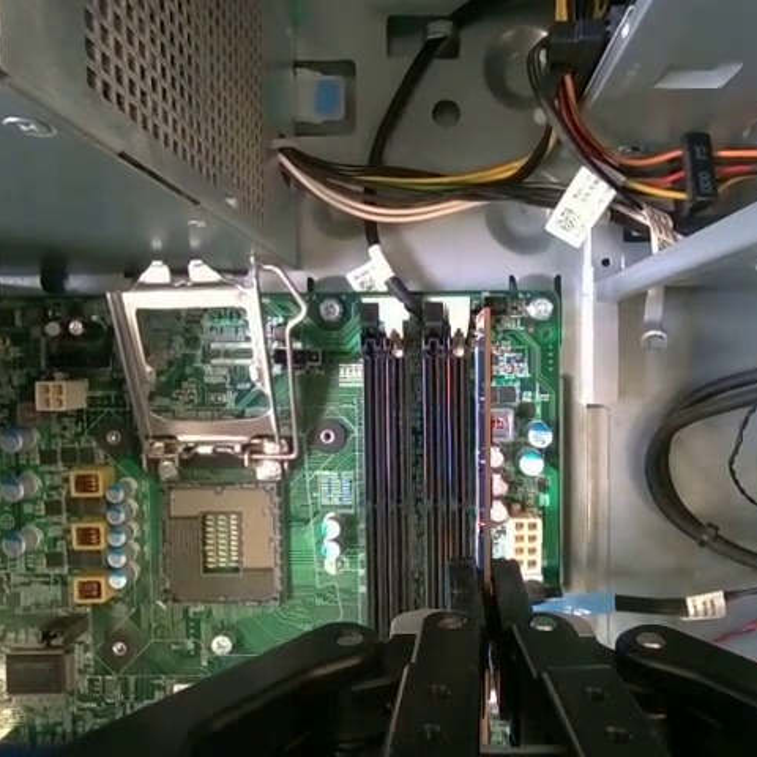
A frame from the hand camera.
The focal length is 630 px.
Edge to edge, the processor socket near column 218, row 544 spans 0.040 m.
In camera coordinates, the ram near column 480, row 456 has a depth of 0.209 m.
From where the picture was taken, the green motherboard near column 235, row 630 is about 0.219 m away.
